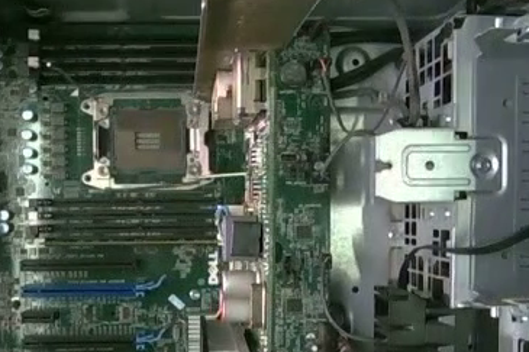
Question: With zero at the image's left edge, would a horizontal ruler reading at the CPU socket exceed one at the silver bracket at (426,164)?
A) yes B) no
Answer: B) no

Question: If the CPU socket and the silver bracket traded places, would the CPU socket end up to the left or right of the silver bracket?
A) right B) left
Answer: A) right

